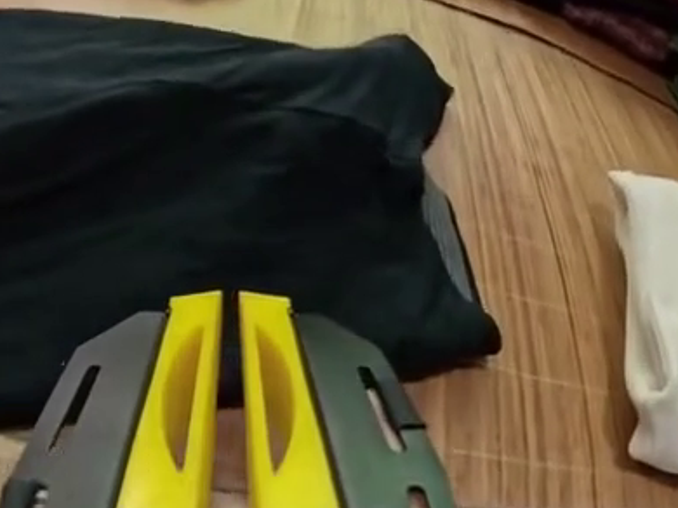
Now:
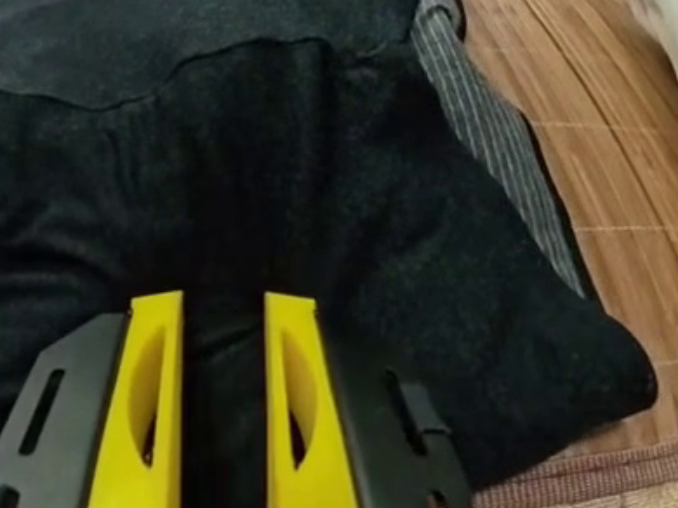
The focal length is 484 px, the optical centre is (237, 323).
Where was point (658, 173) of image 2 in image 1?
[591, 349]
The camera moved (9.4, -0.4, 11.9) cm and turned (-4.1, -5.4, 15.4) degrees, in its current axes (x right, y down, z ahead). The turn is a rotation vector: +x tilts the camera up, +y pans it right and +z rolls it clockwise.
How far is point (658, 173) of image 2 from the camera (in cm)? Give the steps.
Same point in image 1: (591, 349)
Lens distortion: too large to triangulate
Estimated depth ≈ 20.5 cm
